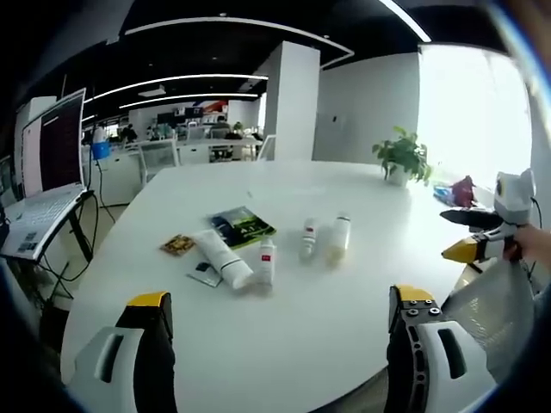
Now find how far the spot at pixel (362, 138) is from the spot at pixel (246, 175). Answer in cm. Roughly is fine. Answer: 266cm.
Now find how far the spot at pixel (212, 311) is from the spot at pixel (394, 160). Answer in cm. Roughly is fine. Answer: 108cm.
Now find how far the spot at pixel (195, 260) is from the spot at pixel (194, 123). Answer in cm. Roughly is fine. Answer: 520cm.
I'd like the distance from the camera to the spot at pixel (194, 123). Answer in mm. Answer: 4336mm.
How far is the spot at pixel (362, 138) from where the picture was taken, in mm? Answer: 2744mm.
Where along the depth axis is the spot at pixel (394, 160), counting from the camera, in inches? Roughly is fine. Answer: 34in.
